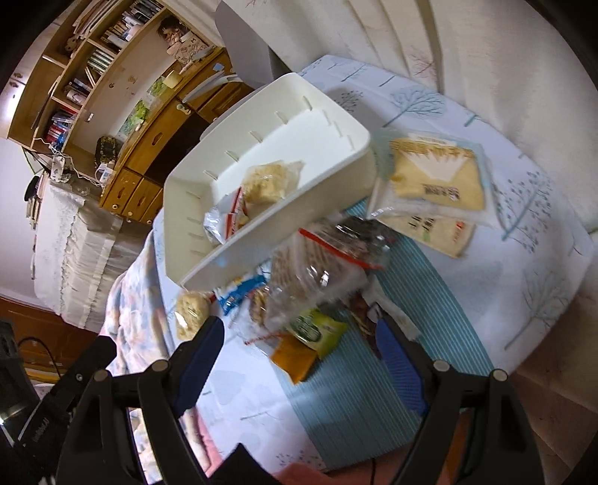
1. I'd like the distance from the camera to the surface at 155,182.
approx. 117.1 cm
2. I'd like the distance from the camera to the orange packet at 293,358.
approx. 24.8 cm
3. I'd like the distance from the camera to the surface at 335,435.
approx. 21.3 cm
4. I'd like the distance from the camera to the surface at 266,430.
approx. 25.4 cm
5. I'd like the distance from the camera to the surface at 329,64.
approx. 38.7 cm
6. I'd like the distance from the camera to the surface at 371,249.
approx. 21.5 cm
